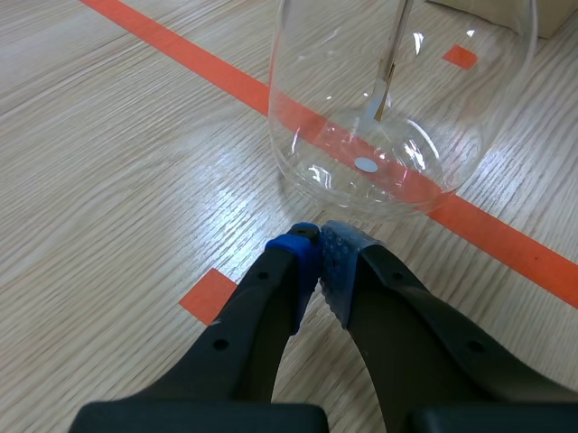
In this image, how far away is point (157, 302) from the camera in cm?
14.1

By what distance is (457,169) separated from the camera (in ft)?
0.586

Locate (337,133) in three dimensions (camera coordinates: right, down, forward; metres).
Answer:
(0.024, -0.049, 0.190)

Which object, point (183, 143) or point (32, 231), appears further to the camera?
point (183, 143)

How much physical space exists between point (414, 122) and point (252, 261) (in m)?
0.121

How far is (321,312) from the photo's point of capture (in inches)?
5.50

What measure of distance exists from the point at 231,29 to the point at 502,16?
0.193 metres

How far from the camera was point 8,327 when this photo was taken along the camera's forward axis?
0.136m

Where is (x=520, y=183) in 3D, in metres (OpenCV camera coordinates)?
(0.114, -0.020, 0.174)

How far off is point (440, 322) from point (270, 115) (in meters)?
0.156

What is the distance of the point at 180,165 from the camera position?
179 mm

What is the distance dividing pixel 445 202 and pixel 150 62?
197 millimetres

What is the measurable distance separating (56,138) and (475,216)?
0.218 meters

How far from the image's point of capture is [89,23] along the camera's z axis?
9.84 inches

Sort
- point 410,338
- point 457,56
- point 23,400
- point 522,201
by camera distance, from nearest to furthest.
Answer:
point 410,338, point 23,400, point 522,201, point 457,56

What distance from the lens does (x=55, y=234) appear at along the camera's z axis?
0.158 m

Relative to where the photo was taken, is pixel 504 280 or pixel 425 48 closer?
pixel 504 280

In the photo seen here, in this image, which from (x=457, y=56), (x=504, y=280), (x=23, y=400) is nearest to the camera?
(x=23, y=400)

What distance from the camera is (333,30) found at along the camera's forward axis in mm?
245

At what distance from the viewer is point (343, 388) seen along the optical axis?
12.5cm

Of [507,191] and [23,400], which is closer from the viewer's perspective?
[23,400]

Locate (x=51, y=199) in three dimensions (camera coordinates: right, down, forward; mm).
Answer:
(-115, -12, 168)
